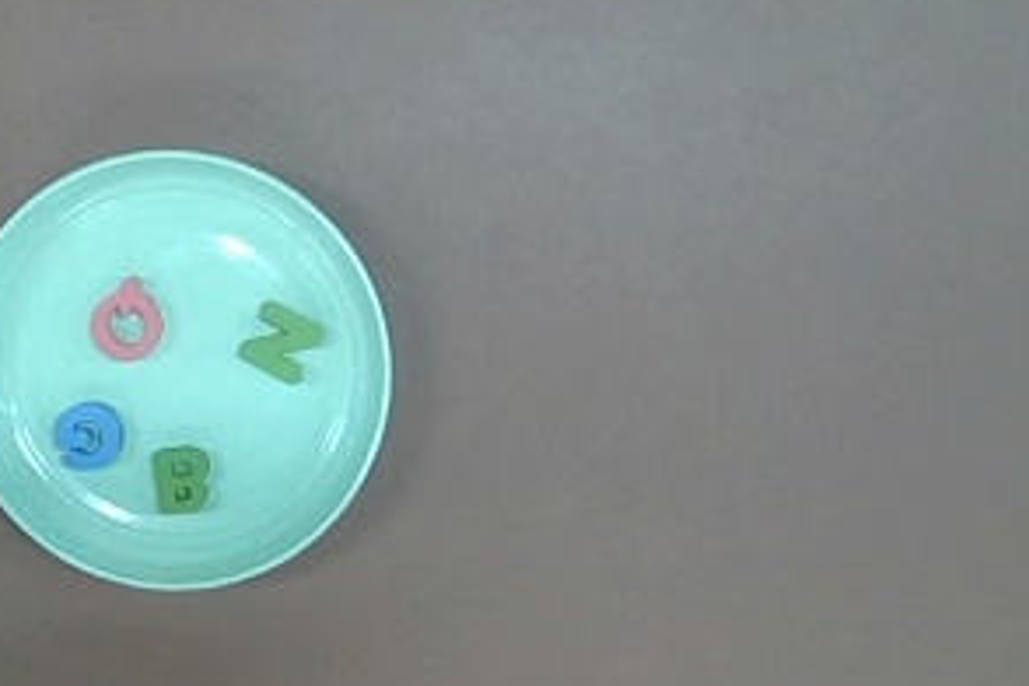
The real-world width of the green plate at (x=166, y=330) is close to 20.0cm.
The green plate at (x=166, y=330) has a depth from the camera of 63.0cm.
